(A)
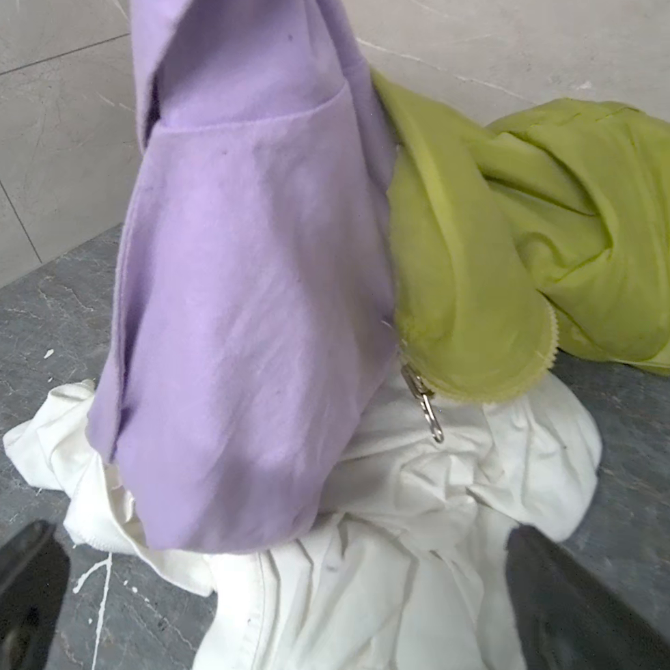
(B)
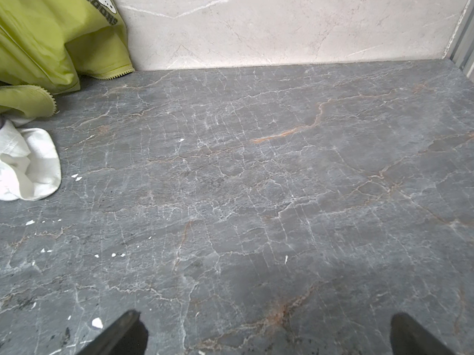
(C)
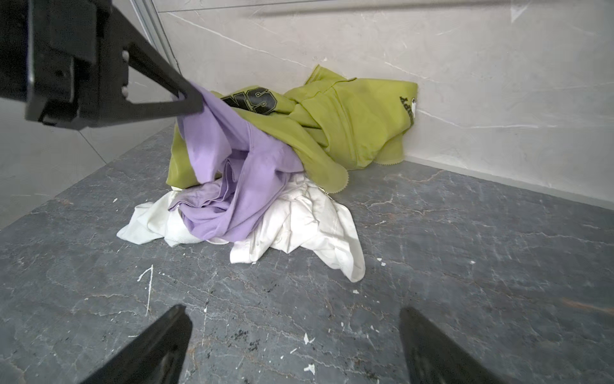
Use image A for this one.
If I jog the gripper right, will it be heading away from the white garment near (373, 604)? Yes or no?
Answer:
no
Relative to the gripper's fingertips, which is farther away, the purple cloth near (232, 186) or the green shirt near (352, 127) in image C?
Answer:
green shirt
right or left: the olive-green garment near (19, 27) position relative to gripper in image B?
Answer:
left
